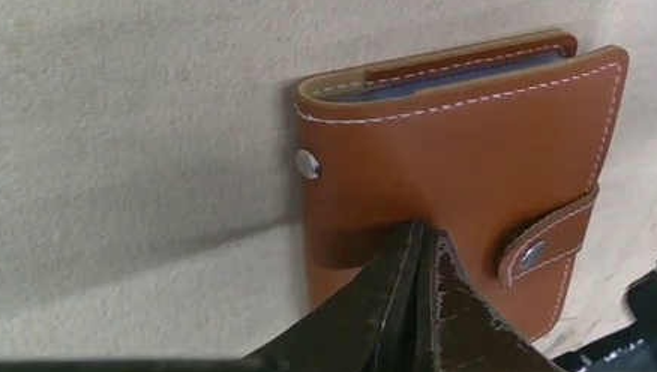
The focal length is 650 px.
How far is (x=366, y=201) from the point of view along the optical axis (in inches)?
5.41

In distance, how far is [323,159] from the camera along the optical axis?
0.430 feet

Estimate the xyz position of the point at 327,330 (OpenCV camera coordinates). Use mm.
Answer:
(0, 19, 89)

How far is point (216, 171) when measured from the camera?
0.451 ft

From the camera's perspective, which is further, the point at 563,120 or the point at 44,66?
the point at 563,120

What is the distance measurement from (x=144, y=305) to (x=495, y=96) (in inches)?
3.47

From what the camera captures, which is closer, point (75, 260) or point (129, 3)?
point (129, 3)

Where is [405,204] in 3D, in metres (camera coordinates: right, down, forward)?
(0.017, 0.004, 0.140)

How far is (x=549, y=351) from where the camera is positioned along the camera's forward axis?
25.8 centimetres

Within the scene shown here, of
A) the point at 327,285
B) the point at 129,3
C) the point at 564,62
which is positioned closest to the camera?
the point at 129,3

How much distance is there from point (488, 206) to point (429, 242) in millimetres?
26

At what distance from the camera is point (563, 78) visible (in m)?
0.133

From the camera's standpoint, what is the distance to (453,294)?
99mm

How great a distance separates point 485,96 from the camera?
129 millimetres

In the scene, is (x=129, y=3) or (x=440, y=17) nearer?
(x=129, y=3)

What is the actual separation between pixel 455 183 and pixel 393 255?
28 millimetres

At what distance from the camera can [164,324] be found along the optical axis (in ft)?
0.518

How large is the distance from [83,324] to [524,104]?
103 millimetres

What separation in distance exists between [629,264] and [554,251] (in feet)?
0.321

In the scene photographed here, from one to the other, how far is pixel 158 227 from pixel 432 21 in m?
0.071

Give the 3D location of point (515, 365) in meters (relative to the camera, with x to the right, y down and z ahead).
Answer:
(0.022, 0.021, 0.074)

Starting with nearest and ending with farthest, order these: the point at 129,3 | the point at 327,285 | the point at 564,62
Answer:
the point at 129,3 → the point at 564,62 → the point at 327,285

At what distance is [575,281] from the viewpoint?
0.232m
